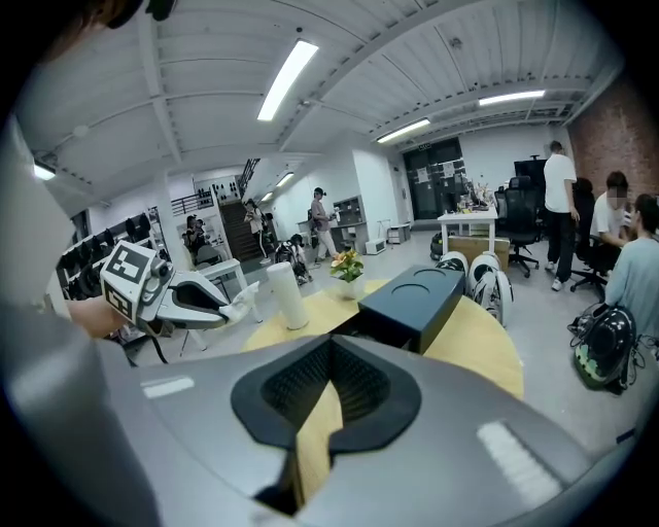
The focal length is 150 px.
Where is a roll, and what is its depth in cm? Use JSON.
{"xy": [285, 293], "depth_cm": 36.9}
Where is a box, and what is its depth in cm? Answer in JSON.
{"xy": [412, 300], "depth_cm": 28.8}
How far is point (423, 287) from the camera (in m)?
0.32
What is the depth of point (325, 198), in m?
4.00
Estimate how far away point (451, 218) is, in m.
1.40
